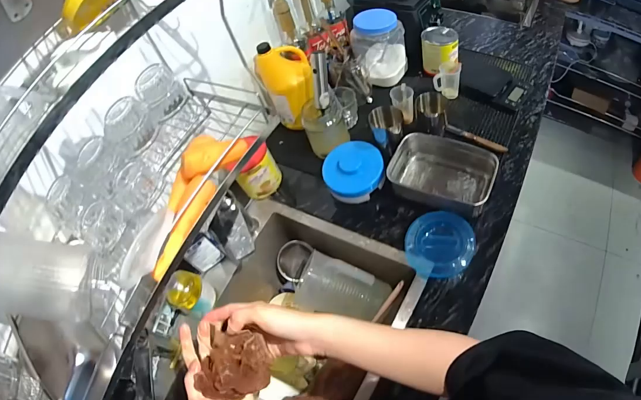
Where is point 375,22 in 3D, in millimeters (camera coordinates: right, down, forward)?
(123, -462, 844)

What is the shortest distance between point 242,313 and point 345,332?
0.12m

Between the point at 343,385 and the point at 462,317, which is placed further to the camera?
the point at 343,385

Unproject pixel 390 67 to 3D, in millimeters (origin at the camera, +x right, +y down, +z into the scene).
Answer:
(180, -369, 935)

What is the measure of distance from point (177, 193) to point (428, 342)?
41.2 centimetres

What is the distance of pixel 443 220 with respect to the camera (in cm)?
65.4

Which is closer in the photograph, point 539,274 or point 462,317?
point 462,317

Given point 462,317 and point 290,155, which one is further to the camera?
point 290,155

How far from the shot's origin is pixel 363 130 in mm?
921

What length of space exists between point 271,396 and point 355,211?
0.47 m

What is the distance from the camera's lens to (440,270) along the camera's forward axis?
0.64 m

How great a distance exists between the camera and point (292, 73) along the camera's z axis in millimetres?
815

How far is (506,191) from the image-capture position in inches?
27.09

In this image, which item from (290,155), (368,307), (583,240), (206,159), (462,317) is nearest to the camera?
(206,159)

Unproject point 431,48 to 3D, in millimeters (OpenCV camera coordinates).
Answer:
(288, -425, 899)

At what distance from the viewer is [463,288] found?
61.0 cm

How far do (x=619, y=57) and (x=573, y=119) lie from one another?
1.679ft

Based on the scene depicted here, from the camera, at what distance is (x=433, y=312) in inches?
23.73

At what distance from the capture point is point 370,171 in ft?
2.45

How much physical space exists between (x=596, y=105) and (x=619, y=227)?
66.9cm

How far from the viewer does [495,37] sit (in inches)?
40.19

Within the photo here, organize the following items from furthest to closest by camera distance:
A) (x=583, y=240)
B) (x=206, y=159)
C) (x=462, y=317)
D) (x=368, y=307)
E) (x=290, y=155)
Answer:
(x=583, y=240) → (x=290, y=155) → (x=368, y=307) → (x=462, y=317) → (x=206, y=159)

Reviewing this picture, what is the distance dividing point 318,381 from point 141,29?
0.72m
